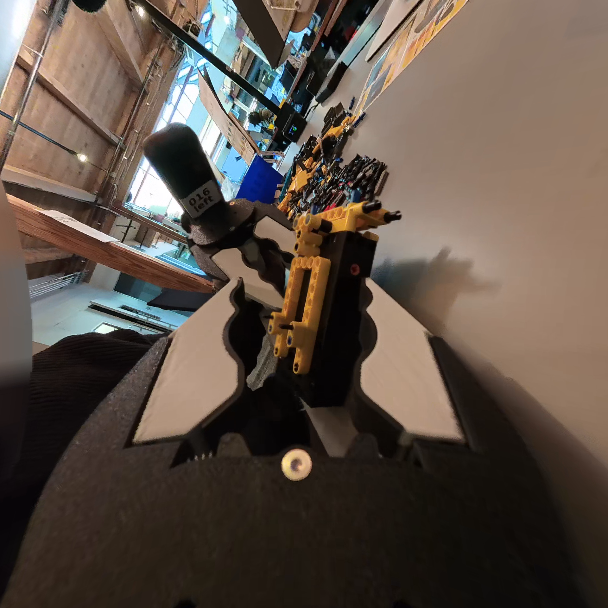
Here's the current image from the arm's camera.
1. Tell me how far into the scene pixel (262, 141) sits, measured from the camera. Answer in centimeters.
451.9 cm.
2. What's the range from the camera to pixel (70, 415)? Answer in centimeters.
29.3 cm.
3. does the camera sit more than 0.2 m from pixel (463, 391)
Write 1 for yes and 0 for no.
0
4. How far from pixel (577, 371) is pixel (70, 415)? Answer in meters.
0.427 m.
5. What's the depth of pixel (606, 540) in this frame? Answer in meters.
0.062 m.
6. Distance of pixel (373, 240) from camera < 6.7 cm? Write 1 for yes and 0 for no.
0
